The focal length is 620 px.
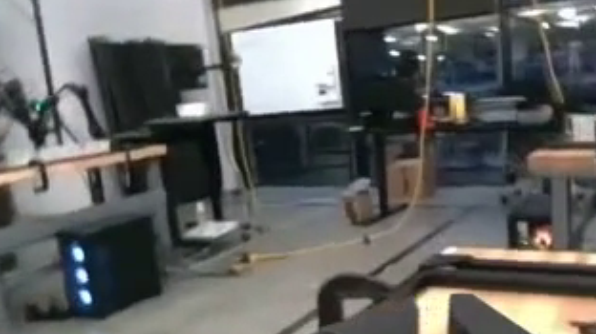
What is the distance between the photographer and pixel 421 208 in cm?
512.1

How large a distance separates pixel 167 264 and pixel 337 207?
1856 mm

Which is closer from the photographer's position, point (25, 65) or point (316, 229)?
point (25, 65)

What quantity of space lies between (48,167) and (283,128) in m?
2.657

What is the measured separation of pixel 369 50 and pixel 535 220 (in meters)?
2.568

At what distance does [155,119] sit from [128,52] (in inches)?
23.09

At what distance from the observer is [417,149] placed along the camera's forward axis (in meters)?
5.101

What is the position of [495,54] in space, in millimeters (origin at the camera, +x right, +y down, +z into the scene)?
(1517, -859, 4660)

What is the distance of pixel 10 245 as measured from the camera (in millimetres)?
3462

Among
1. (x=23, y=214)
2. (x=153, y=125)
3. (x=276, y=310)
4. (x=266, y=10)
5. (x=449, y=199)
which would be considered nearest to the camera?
(x=276, y=310)

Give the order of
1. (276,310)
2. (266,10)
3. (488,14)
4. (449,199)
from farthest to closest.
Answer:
(266,10) > (449,199) > (488,14) > (276,310)

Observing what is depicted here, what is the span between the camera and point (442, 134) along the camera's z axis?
16.178 feet

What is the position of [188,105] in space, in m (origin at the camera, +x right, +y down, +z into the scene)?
(-0.758, -0.422, 4.553)

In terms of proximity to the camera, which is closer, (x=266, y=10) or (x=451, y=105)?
(x=451, y=105)

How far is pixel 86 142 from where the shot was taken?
4176mm

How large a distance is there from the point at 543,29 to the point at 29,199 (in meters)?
3.677

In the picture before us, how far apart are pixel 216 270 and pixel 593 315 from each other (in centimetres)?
373.4

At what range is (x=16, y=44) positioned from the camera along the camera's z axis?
4.418 metres

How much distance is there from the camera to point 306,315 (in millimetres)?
3200

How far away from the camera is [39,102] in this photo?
3970 millimetres

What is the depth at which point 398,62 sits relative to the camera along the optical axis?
16.297 feet

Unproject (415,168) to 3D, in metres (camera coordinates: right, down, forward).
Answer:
(0.992, 0.019, 5.122)

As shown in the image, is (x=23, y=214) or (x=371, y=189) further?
(x=371, y=189)
